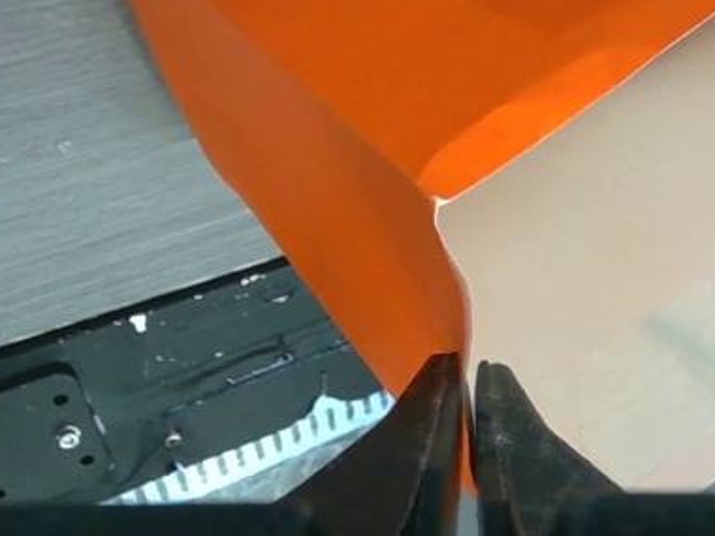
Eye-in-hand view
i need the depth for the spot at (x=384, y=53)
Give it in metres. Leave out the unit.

0.13

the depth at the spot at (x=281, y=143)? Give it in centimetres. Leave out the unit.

18

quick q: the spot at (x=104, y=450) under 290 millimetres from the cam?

no

